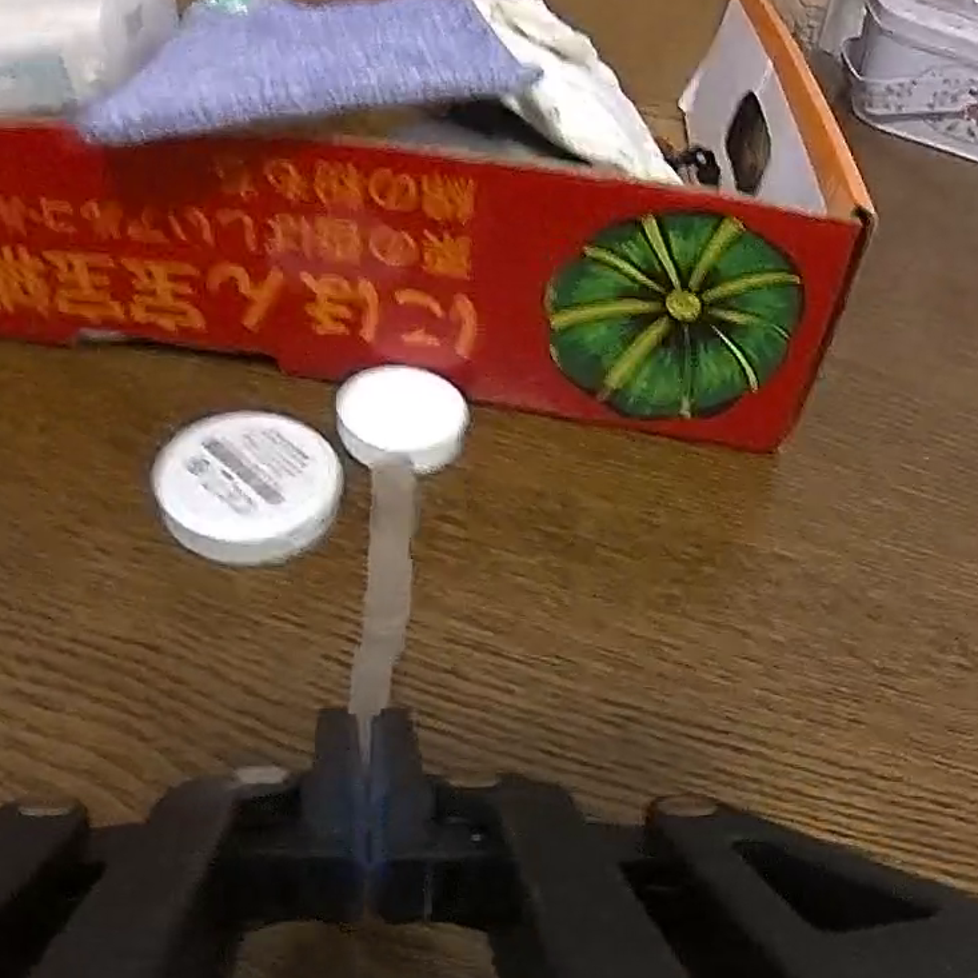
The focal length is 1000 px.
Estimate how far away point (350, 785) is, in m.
0.105
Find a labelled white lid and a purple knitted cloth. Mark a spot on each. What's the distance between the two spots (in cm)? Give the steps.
Labelled white lid: pixel (246, 486), depth ≈ 21.5 cm
Purple knitted cloth: pixel (319, 63), depth ≈ 21.0 cm
Offset across the image ≈ 9.7 cm
Depth offset = 21.5 - 21.0 = 0.5 cm
Distance = √(offset across the image² + depth offset²) = √(9.7² + 0.5²) = 9.7 cm
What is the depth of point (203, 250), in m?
0.233
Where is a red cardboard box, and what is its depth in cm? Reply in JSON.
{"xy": [226, 283], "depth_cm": 23.8}
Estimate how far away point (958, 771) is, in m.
0.173
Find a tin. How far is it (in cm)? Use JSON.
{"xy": [959, 83], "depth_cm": 38.6}
